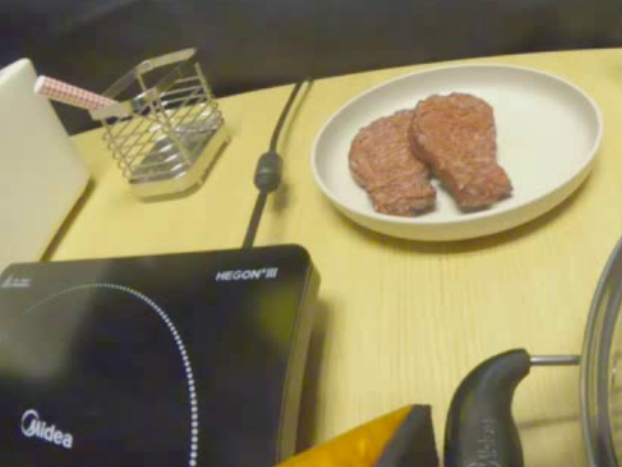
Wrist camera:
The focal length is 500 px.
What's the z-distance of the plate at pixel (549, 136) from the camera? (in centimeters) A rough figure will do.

31 centimeters

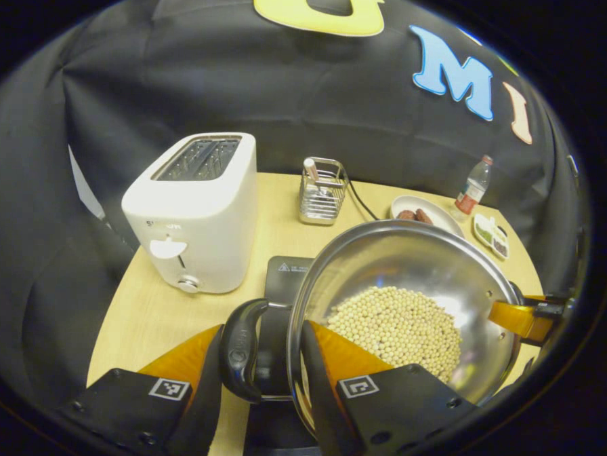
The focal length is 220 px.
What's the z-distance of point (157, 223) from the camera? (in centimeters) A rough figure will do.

16 centimeters

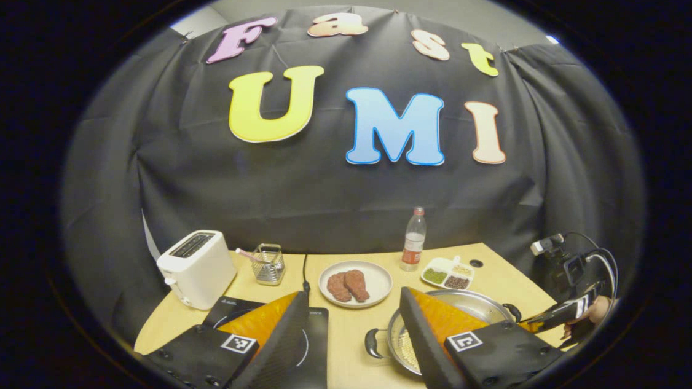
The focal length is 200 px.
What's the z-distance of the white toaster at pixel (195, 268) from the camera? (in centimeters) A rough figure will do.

32 centimeters

